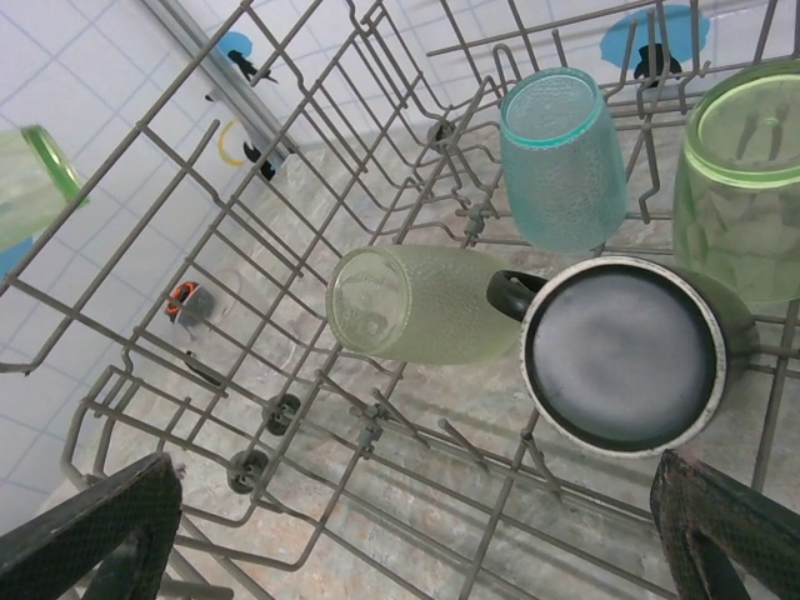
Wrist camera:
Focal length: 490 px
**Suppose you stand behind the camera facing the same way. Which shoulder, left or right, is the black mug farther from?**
left

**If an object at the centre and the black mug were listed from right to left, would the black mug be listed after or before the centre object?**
before

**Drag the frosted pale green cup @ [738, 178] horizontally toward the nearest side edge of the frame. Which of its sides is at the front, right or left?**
right

